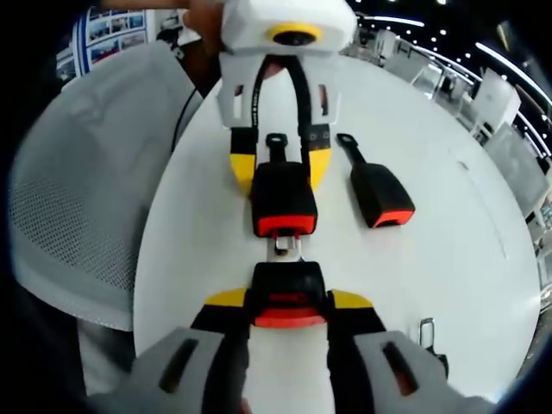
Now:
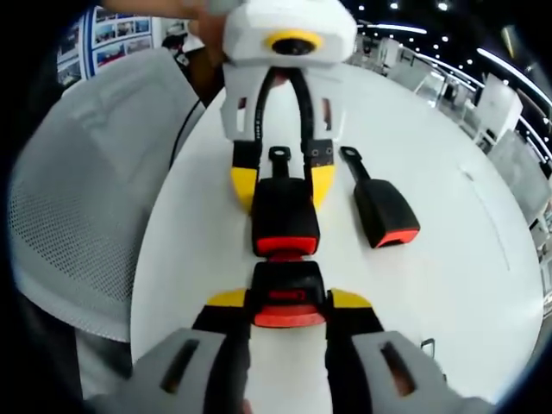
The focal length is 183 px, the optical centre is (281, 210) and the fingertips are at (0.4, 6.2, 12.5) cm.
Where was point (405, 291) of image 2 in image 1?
[401, 271]
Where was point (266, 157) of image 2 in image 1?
[263, 143]
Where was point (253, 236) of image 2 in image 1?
[253, 218]
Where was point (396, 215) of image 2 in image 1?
[391, 197]
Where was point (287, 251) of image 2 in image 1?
[287, 230]
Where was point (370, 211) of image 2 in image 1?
[367, 193]
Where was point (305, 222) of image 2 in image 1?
[303, 203]
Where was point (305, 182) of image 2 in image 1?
[303, 165]
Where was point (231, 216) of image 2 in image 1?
[230, 203]
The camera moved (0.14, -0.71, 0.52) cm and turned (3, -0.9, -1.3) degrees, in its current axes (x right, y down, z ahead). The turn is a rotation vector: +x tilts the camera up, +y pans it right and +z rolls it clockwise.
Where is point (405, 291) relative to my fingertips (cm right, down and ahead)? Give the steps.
In image 1: (401, 271)
Lens distortion: too large to triangulate
Depth by eye ~ 12.8 cm
Right of the camera ~ 11.4 cm
Down from the camera ~ 7.5 cm
From the fingertips = (right, down, depth) - fingertips = (11.4, 7.5, 12.8) - (0.4, 6.2, 12.5) = (11.0, 1.3, 0.3) cm
Is that point where the fingertips would close? no
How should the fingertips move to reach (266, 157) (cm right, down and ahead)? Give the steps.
In image 1: (263, 143)
Lens distortion: small
Without the rotation = (263, 143) rotated by (-3, 0.9, 1.3) degrees = (268, 153)
Parallax in y = 153 - 157 = -4 px, too small to triangulate
Depth by eye ~ 22.3 cm
Right of the camera ~ -1.9 cm
Down from the camera ~ -6.7 cm
From the fingertips = (right, down, depth) - fingertips = (-1.9, -6.7, 22.3) - (0.4, 6.2, 12.5) = (-2.3, -12.9, 9.8) cm
Is that point where the fingertips would close? no
